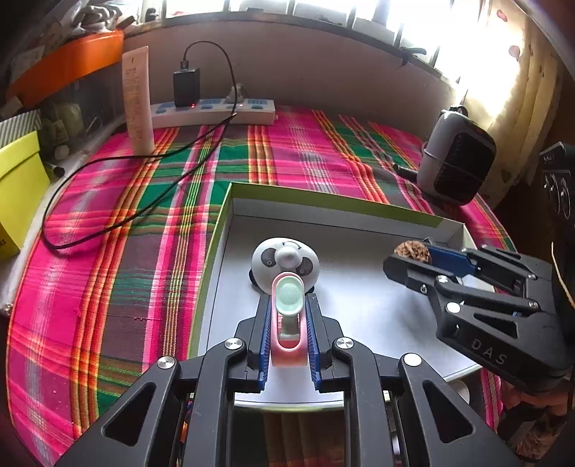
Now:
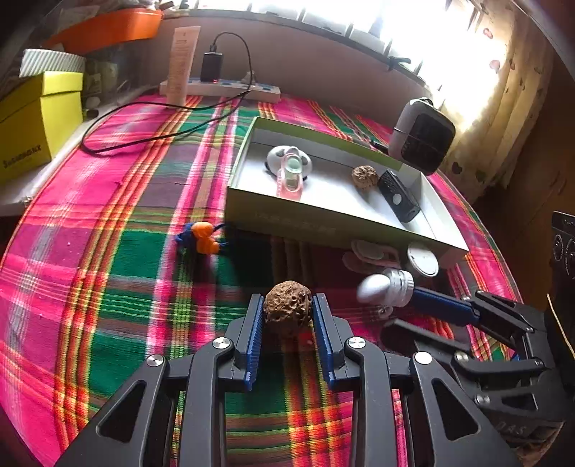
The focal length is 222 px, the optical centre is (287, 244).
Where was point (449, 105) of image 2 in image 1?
[471, 97]
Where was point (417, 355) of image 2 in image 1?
on the gripper
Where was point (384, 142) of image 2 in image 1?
[410, 161]
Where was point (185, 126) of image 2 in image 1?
[150, 194]
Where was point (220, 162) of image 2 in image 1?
[189, 269]
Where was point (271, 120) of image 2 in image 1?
[254, 185]
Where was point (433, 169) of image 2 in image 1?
[471, 197]
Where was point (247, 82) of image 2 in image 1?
[232, 100]
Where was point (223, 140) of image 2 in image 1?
[193, 218]
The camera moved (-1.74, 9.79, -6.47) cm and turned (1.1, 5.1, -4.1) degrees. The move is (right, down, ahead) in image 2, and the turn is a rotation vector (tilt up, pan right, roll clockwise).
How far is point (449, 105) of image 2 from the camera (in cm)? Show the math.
Match in image 1: (471, 97)
Lens distortion: too large to triangulate
Depth ≈ 50.4 cm
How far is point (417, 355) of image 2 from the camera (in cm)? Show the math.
Match in image 1: it moves with the camera, so can't triangulate
Depth ≈ 6.6 cm
